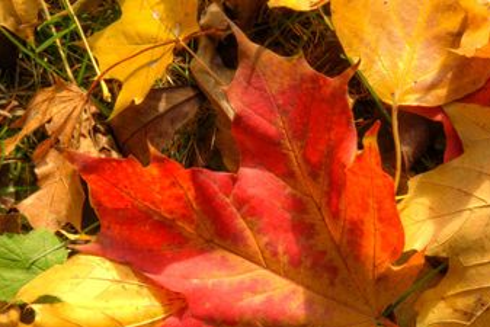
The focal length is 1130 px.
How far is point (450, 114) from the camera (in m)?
0.38
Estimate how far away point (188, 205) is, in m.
0.36
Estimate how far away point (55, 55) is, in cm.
42.4
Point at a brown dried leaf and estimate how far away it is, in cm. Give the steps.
Pixel: (154, 121)
Endpoints: (119, 146), (197, 90)
Size in pixels = sqrt((197 - 119)**2 + (146 - 90)**2) = 96 px
Physical size ~ 3.5 cm
Distance = focal length * physical size / size in pixels = 1130 * 3.5 / 96 = 41.2 cm
